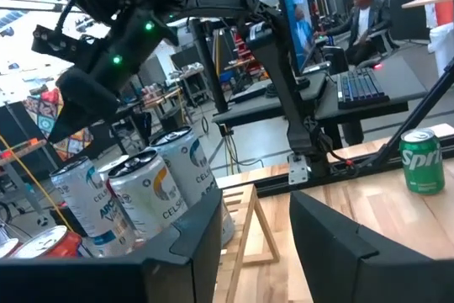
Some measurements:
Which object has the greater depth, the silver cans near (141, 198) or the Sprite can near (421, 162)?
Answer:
the Sprite can
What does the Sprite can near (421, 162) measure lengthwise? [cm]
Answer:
roughly 13.4 cm
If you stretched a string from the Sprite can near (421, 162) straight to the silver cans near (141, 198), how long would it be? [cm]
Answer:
roughly 51.3 cm
